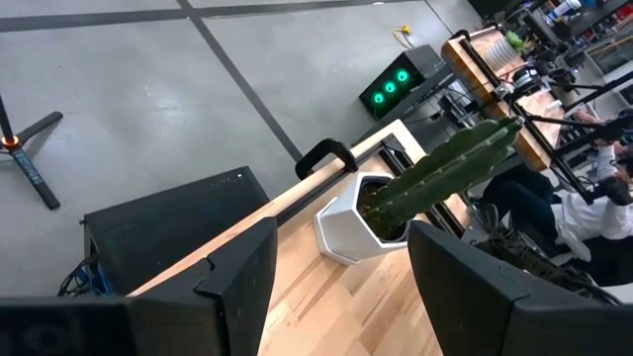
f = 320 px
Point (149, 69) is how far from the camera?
156.3 centimeters
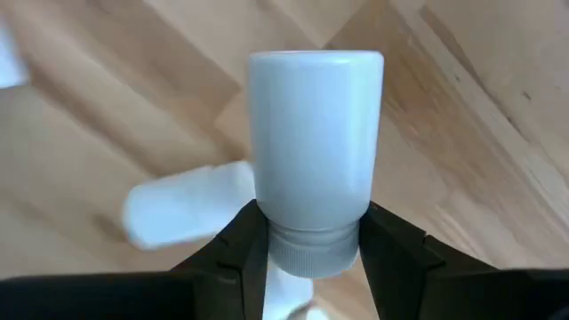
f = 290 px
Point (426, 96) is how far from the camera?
15.7 centimeters
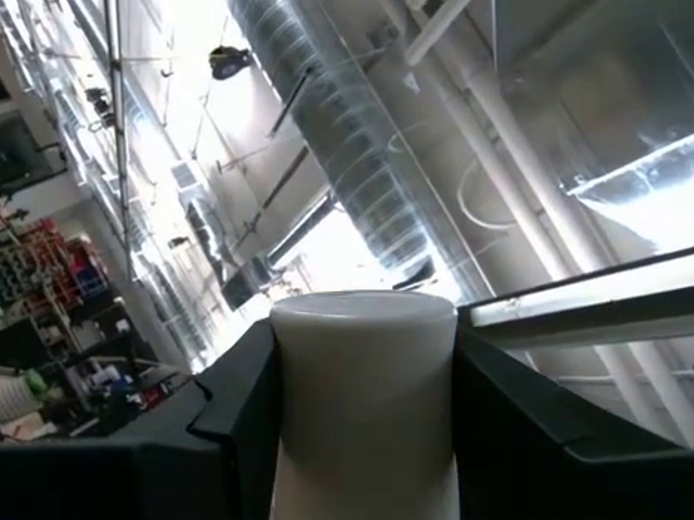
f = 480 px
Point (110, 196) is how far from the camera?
481.7 centimeters
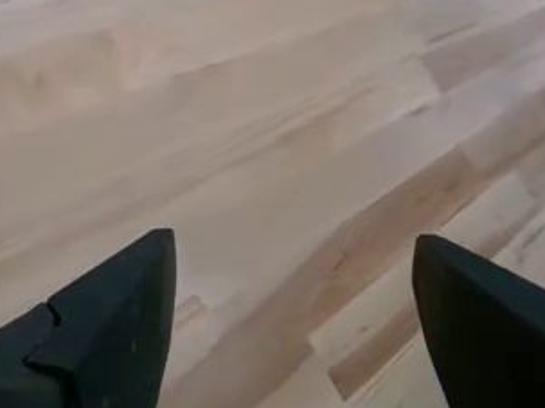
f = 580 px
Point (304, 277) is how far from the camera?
36.6 centimeters
